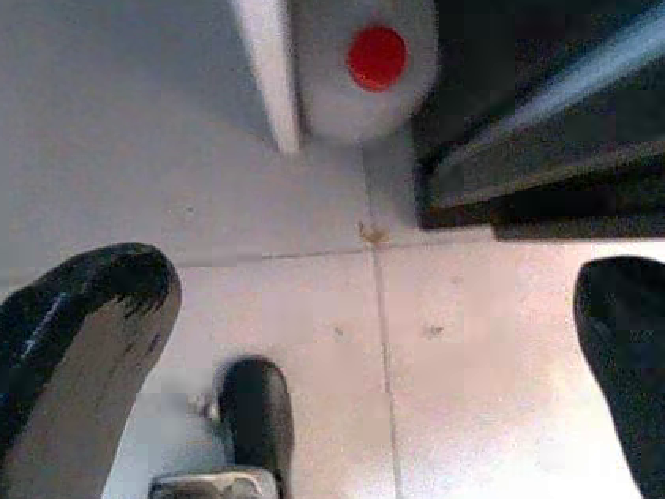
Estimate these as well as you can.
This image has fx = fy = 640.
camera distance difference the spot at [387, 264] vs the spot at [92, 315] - 23.6 inches.
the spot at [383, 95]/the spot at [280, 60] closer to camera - The spot at [280, 60].
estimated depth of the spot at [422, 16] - 18.1 inches.
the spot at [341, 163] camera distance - 26.3 inches.
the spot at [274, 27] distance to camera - 11.6 inches.
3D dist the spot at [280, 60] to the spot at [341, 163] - 12.4 inches.
